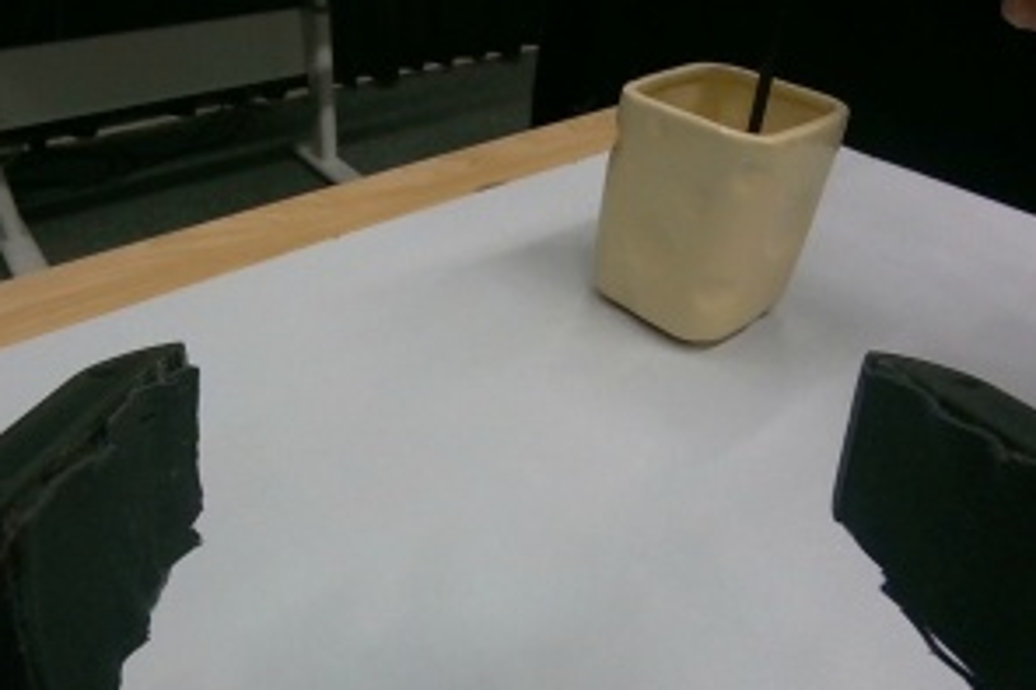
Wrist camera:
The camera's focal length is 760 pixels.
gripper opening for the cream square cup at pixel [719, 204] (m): 0.100
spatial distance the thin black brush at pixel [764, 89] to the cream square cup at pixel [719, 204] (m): 0.064
